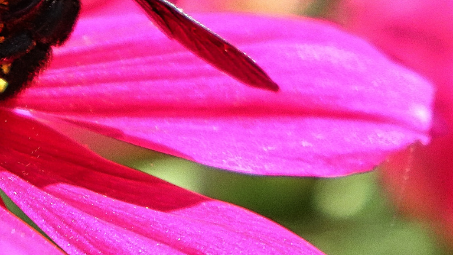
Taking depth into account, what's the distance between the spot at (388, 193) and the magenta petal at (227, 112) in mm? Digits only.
39
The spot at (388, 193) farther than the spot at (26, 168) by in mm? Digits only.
37
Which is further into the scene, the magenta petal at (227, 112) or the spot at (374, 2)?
spot at (374, 2)
